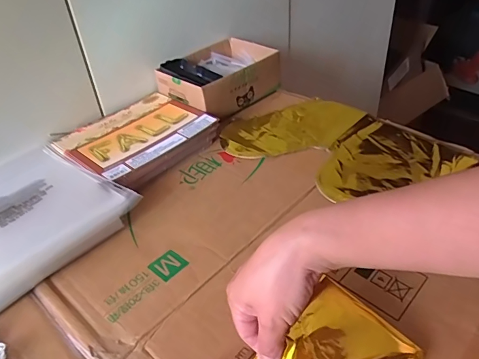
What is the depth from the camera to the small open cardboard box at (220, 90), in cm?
70.4
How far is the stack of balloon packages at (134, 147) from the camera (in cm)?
61.2
